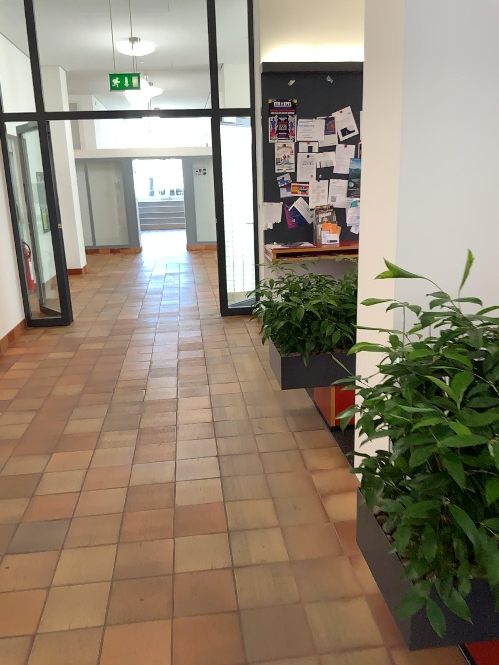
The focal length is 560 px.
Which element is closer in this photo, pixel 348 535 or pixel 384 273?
pixel 384 273

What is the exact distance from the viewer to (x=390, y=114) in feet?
7.58

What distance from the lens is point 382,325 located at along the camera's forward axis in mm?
1860

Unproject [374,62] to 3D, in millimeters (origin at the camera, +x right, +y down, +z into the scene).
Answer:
(520, -1087, 2299)

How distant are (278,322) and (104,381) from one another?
185cm

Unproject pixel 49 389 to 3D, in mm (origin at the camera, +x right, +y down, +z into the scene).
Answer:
(-1590, 515, 4445)

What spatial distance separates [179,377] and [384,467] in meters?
3.13

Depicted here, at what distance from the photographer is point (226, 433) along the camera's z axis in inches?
142

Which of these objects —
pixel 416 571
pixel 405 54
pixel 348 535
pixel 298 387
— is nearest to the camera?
pixel 416 571

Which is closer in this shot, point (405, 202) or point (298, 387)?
point (405, 202)

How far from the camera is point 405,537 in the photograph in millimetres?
1530

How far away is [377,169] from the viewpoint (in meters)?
2.41

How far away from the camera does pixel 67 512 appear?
110 inches

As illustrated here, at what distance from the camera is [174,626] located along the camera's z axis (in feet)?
6.75

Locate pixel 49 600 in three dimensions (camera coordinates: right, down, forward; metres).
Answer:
(-0.79, 1.09, 2.21)

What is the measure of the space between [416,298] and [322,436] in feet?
5.43

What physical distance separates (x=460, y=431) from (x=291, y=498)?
1.66 m

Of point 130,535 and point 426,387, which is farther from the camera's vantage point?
point 130,535

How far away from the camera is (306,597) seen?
2.18m

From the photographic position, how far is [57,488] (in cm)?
302

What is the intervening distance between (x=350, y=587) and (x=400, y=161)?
172 centimetres

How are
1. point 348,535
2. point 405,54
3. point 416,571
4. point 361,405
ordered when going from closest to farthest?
point 416,571 < point 361,405 < point 405,54 < point 348,535

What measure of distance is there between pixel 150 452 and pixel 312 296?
136 centimetres
